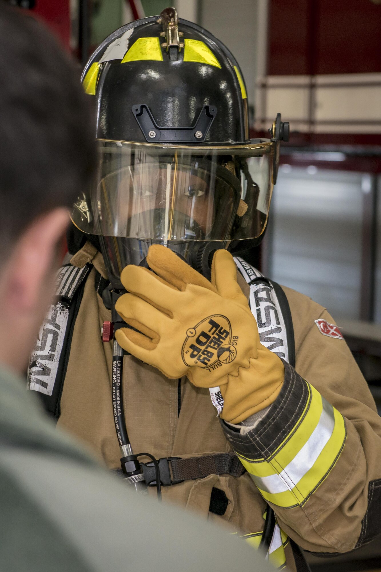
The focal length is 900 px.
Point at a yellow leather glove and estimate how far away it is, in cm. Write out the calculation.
Pixel: (198, 330)
Edge pixels: (129, 265), (271, 401)
Apparent size = √((271 - 129)² + (401 - 265)²) = 197 px
True size ≈ 27.7 cm
Depth = focal length × true size / apparent size = 900 × 27.7 / 197 = 126.5 cm
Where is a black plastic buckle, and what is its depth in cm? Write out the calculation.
Pixel: (162, 471)
Edge pixels: (143, 473), (182, 480)
Apparent size = √((182 - 143)² + (480 - 473)²) = 40 px
True size ≈ 5.8 cm
Depth = focal length × true size / apparent size = 900 × 5.8 / 40 = 130.5 cm
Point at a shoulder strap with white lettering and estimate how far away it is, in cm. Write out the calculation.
Pixel: (57, 338)
Edge pixels: (45, 408), (73, 266)
Apparent size = √((73 - 45)² + (408 - 266)²) = 145 px
True size ≈ 22.2 cm
Depth = focal length × true size / apparent size = 900 × 22.2 / 145 = 137.8 cm
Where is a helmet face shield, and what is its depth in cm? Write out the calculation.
Pixel: (179, 191)
Edge pixels: (78, 198), (271, 186)
Apparent size = √((271 - 78)² + (198 - 186)²) = 193 px
True size ≈ 30.1 cm
Depth = focal length × true size / apparent size = 900 × 30.1 / 193 = 140.4 cm
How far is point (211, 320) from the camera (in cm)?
126.7
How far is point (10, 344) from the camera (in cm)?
82.0
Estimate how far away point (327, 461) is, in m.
1.260
